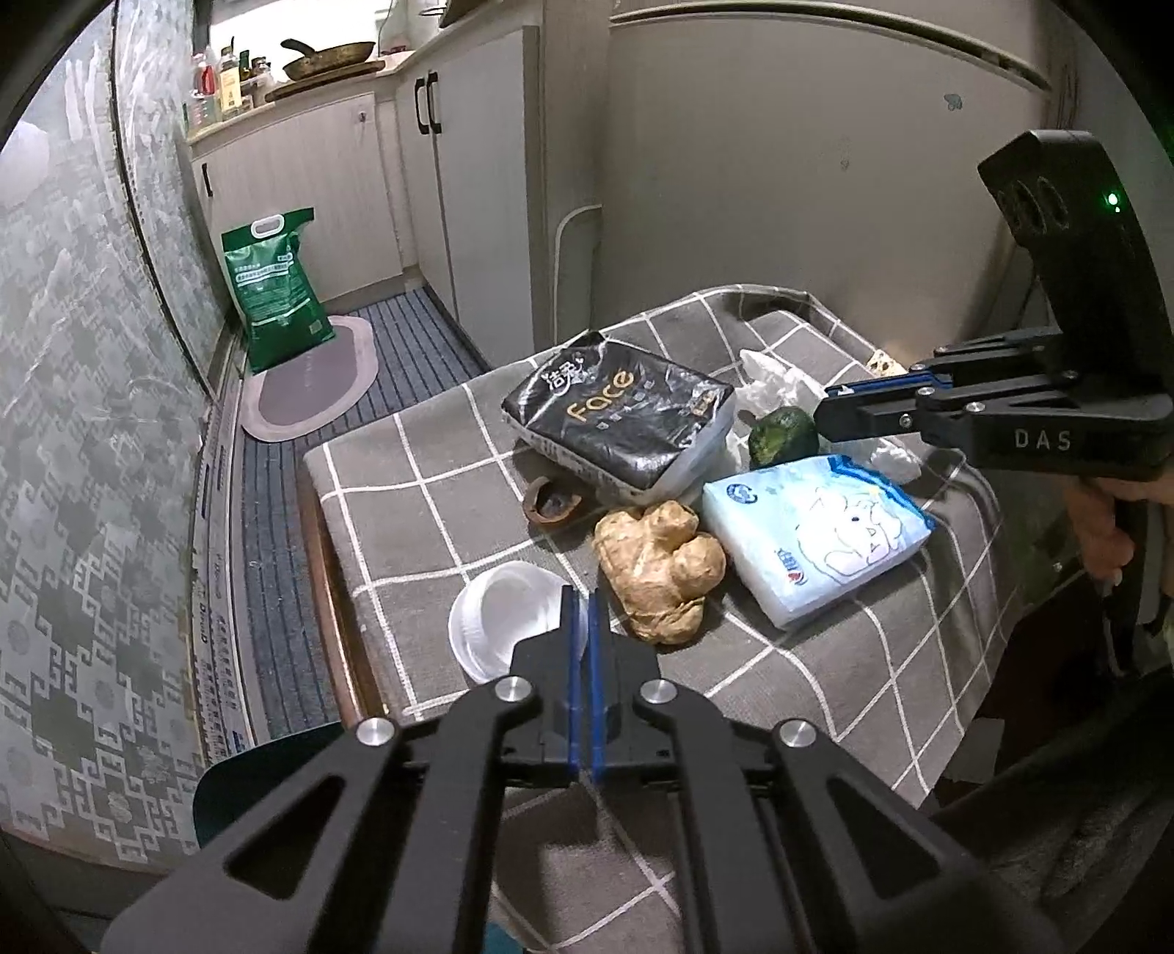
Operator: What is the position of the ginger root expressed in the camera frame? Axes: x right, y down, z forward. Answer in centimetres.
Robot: (2.3, 2.3, 12.9)
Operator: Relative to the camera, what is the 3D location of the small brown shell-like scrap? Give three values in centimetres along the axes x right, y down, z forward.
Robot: (-1.1, 0.6, 16.1)
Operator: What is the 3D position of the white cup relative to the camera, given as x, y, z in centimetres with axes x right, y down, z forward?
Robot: (-2.2, 4.0, 12.8)
